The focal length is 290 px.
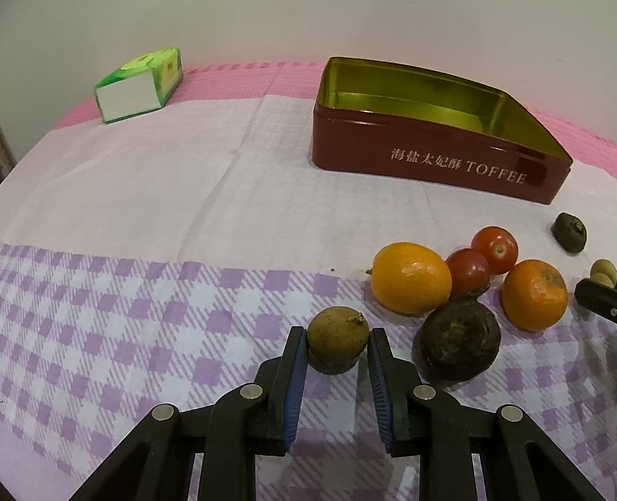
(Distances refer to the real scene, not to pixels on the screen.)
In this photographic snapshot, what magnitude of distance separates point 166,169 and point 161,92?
0.175 metres

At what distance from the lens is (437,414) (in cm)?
6.1

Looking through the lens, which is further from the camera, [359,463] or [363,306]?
[363,306]

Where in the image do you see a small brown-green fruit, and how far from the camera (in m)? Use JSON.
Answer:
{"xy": [337, 339], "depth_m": 0.105}

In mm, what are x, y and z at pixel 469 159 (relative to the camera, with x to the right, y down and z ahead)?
(120, -70, 190)

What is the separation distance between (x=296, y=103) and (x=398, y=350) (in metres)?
0.279

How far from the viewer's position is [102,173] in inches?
8.92

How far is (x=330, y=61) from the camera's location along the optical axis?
0.281 metres

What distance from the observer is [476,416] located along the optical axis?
0.061 m

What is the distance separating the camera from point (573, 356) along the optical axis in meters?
0.115

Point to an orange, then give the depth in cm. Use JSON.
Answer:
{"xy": [534, 294], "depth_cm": 11.5}

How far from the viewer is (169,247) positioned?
168mm

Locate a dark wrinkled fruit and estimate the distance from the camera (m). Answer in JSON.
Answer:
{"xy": [460, 346], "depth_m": 0.106}

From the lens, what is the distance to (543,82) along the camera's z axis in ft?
1.103

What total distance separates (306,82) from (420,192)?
25.1cm

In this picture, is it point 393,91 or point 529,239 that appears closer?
point 529,239

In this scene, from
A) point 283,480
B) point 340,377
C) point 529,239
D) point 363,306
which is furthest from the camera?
point 529,239

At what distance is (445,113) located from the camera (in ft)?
1.015

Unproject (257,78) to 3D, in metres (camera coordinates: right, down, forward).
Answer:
(-0.078, -0.245, 0.366)

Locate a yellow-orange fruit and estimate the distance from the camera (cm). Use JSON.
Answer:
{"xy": [411, 277], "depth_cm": 12.2}

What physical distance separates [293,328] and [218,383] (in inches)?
1.77
